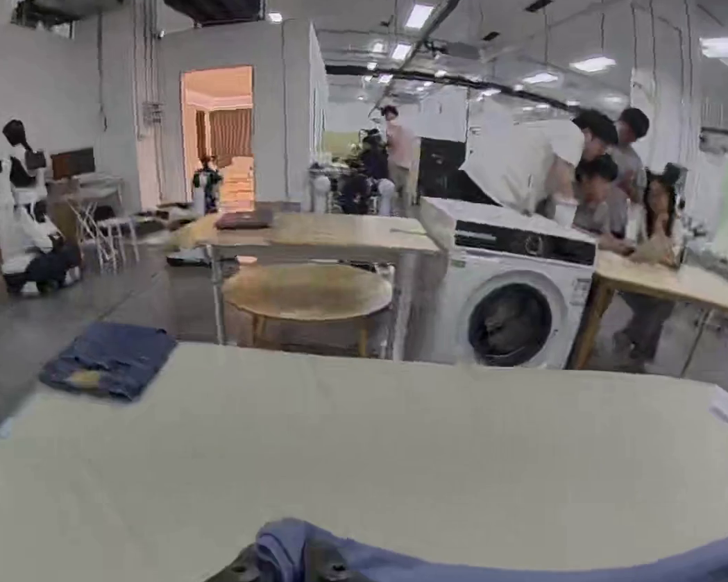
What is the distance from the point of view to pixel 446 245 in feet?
4.49

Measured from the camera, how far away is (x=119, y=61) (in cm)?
433.7

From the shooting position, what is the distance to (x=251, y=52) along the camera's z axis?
518.4 centimetres

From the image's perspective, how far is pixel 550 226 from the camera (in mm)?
1430

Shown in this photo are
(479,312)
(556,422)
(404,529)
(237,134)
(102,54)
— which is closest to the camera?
(404,529)

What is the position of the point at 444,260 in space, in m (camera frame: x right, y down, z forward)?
(0.281, -0.111, 1.378)

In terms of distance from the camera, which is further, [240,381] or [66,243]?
[66,243]

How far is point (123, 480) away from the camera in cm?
46.3

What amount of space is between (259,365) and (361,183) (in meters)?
1.98

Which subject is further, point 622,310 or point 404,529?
point 622,310

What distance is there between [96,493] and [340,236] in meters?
1.13

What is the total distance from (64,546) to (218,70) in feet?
21.42

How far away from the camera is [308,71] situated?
540.8 cm

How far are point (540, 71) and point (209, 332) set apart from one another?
331.51 inches

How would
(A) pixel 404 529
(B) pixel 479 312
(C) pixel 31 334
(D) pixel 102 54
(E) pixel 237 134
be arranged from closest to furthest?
(A) pixel 404 529
(B) pixel 479 312
(C) pixel 31 334
(D) pixel 102 54
(E) pixel 237 134

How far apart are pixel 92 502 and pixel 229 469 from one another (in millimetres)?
219

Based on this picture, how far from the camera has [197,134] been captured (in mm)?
5719

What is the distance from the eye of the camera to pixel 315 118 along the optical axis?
6241 mm

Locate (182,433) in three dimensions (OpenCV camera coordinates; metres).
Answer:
(-0.306, 0.239, 0.589)

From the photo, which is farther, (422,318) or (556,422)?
(422,318)

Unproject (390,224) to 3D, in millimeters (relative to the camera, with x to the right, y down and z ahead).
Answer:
(115, -280, 1667)

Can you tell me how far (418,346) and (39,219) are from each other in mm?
3185

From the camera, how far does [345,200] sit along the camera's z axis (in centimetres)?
263.4
